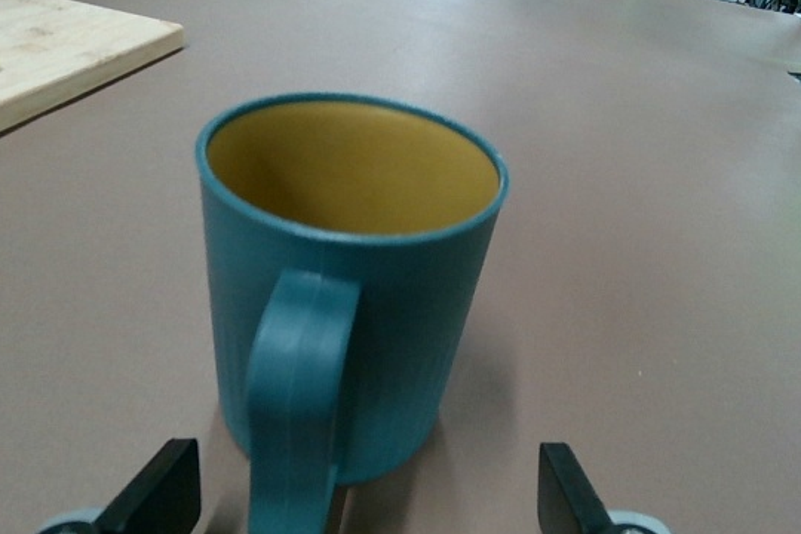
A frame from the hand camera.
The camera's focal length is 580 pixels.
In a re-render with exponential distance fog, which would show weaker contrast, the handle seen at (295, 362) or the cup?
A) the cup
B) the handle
A
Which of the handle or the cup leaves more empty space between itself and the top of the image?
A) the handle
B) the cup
A
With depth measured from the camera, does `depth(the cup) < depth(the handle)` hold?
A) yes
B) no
B
